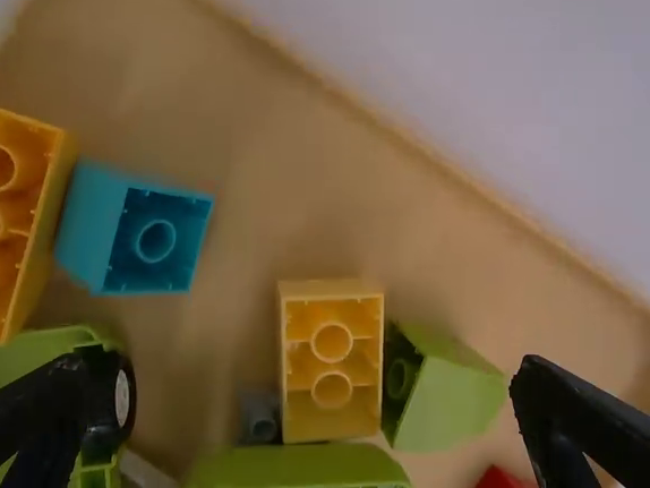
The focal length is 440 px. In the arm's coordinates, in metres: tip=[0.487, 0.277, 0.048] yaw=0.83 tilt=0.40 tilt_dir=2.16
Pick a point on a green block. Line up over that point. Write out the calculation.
Green block: pixel (453, 396)
Spot straight below the gripper: (284, 321)
Offset right in the image ≈ 0.051 m
Offset up in the image ≈ -0.024 m
Image right, in the arm's axes = (cos(yaw), sin(yaw)) = (cos(0.83), sin(0.83)) = (0.675, 0.738)
Image up, in the arm's axes = (-sin(yaw), cos(yaw)) = (-0.738, 0.675)
Move = offset right × image right + offset up × image up = 0.051 × (0.675, 0.738) + (-0.024) × (-0.738, 0.675) = (0.052, 0.021) m
Goal = tip + move = (0.487, 0.277) + (0.052, 0.021) = (0.539, 0.298) m
Length of the move = √(0.052² + 0.021²) = 0.056 m
Lined up already (within 0.02 m)? 0.056 ≥ 0.02, so no
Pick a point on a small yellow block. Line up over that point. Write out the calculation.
Small yellow block: pixel (333, 324)
Spot straight below the gripper: (284, 321)
Offset right in the image ≈ 0.015 m
Offset up in the image ≈ -0.001 m
Image right, in the arm's axes = (cos(yaw), sin(yaw)) = (cos(0.83), sin(0.83)) = (0.675, 0.738)
Image up, in the arm's axes = (-sin(yaw), cos(yaw)) = (-0.738, 0.675)
Move = offset right × image right + offset up × image up = 0.015 × (0.675, 0.738) + (-0.001) × (-0.738, 0.675) = (0.011, 0.010) m
Goal = tip + move = (0.487, 0.277) + (0.011, 0.010) = (0.498, 0.287) m
Length of the move = √(0.011² + 0.010²) = 0.015 m
Lined up already (within 0.02 m)? 0.015 < 0.02, so yes
